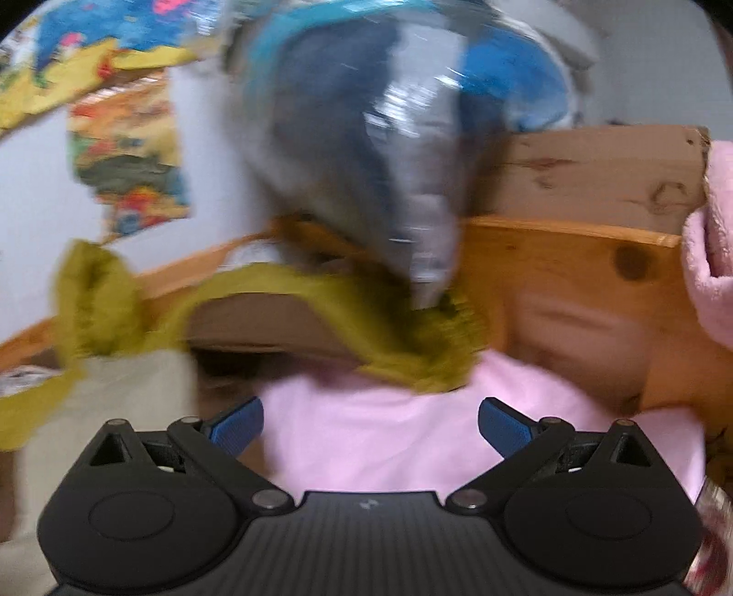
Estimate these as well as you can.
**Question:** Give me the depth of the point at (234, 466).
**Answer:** about 6.5 cm

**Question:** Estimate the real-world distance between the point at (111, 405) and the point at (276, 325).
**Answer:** about 27.4 cm

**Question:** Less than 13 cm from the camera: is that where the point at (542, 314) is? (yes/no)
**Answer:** no

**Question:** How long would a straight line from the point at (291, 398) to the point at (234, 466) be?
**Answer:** about 24.8 cm

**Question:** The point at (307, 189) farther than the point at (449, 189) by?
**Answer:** about 8.7 cm

